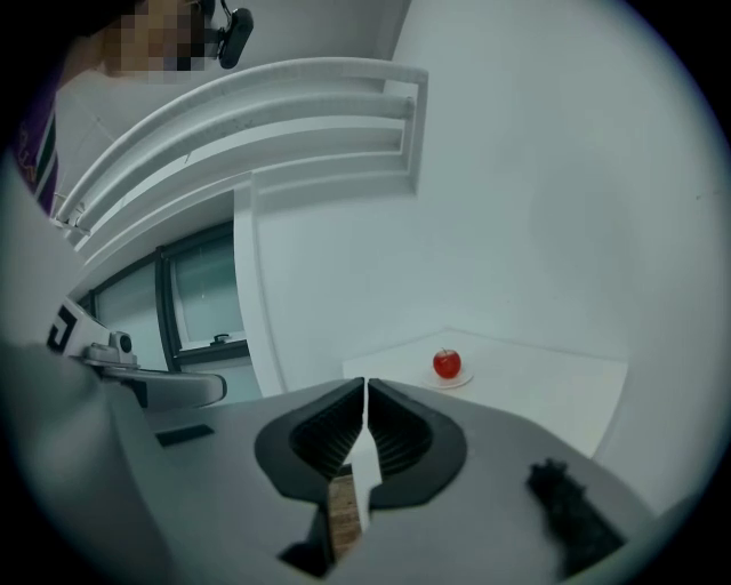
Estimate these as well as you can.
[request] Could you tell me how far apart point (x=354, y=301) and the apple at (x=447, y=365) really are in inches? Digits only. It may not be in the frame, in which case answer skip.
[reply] 20.1
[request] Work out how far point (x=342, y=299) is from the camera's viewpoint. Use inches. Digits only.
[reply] 32.4
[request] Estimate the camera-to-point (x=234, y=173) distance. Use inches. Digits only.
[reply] 30.0
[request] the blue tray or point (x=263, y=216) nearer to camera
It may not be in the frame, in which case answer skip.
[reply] skip
